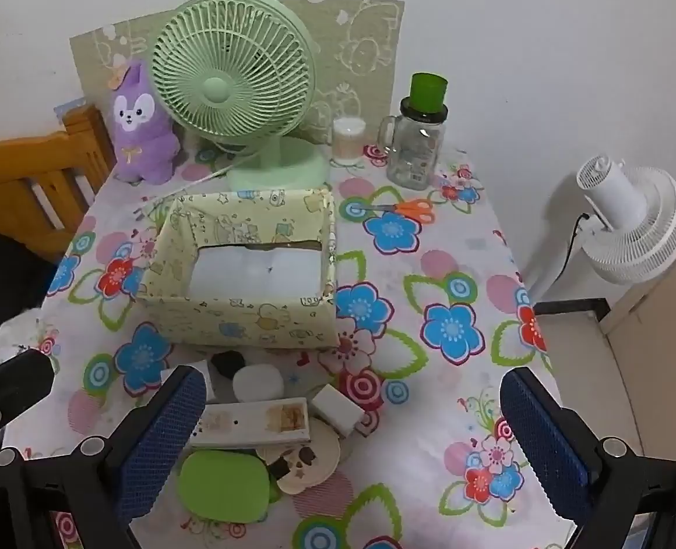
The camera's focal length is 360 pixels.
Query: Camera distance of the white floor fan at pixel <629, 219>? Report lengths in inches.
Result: 21.7
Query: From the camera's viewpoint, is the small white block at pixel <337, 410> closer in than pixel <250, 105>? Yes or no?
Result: yes
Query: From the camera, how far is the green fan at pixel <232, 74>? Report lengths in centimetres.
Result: 33.4
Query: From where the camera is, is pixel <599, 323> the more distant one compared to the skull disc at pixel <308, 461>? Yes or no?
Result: yes
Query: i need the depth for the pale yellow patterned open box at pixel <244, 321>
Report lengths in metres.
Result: 0.337
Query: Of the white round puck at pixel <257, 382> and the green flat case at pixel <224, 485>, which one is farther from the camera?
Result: white round puck
